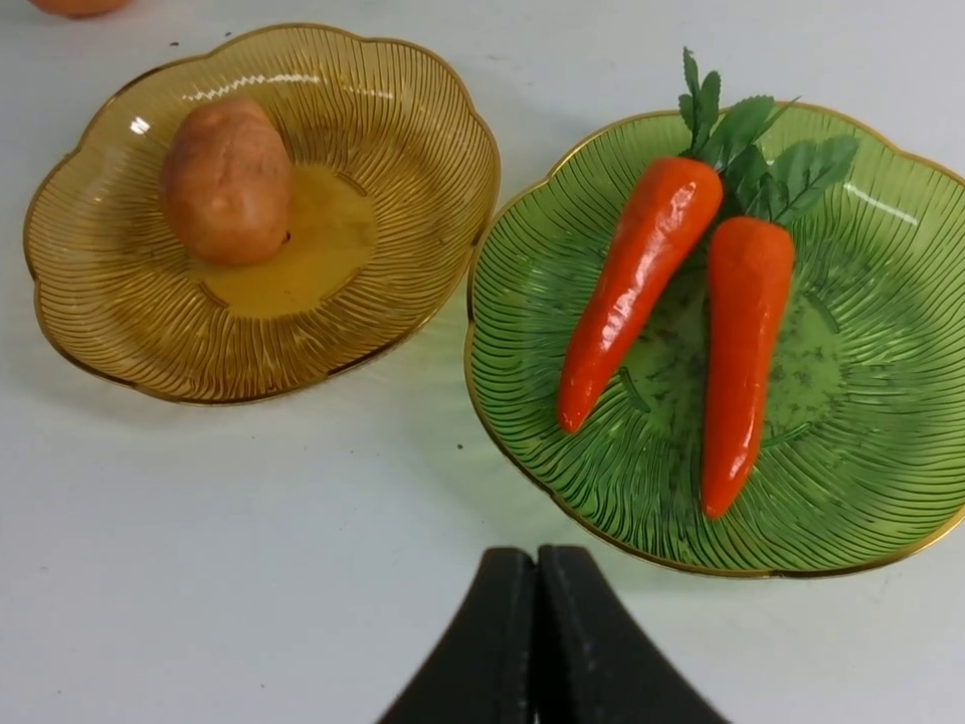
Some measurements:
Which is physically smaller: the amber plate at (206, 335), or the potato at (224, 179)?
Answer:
the potato
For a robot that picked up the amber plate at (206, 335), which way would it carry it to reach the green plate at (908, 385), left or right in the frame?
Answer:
right
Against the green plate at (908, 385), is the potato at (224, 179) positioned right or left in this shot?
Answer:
left
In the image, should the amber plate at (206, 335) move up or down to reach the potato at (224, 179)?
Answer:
up
